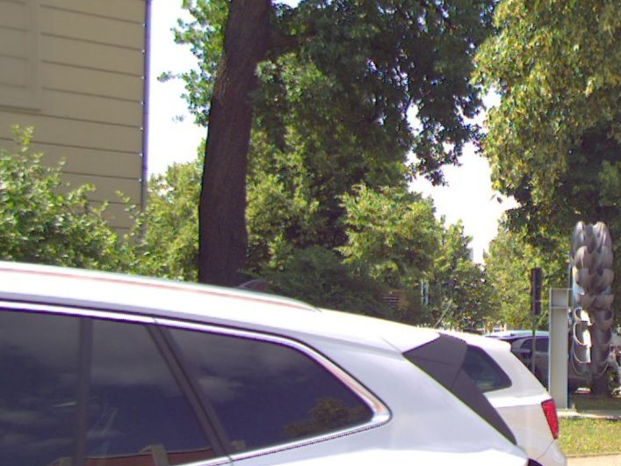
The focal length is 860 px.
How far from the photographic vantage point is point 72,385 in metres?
1.91

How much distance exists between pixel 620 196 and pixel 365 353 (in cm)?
1744

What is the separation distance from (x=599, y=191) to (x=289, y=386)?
1429 cm

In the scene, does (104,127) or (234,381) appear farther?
(104,127)

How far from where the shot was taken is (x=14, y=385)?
6.16ft

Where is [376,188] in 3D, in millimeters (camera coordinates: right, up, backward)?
(2335, 1438, -30019)

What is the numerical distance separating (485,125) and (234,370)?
5.94m

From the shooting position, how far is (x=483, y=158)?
23.6 ft

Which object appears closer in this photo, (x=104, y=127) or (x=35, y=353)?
(x=35, y=353)

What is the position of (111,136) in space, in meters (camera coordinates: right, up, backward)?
(-3.00, 1.39, -14.31)

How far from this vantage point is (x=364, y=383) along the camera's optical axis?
7.34ft

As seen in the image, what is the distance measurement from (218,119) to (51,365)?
15.9 m

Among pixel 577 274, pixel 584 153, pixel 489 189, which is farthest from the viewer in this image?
pixel 584 153

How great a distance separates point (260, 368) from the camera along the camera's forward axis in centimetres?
215

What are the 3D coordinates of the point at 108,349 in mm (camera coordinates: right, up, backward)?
(-432, -248, -1961)

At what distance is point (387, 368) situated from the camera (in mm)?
2363

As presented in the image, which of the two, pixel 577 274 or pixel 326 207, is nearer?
pixel 577 274

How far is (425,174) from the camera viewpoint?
22.4 m

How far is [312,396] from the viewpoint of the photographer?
7.28 ft

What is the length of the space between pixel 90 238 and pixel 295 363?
7119 mm

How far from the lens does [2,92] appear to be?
1378 cm

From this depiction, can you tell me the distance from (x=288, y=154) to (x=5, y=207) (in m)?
25.9

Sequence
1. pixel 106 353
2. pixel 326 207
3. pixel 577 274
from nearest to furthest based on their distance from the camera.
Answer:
pixel 106 353 → pixel 577 274 → pixel 326 207
